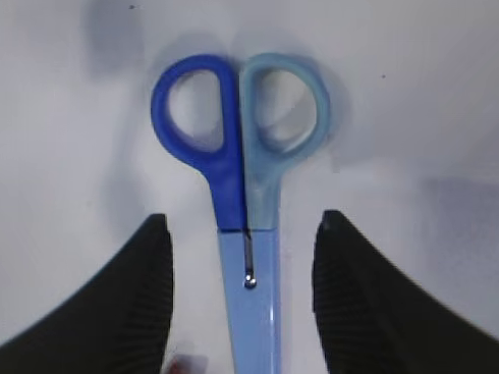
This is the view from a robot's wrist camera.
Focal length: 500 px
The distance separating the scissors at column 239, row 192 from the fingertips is 3.1 cm.
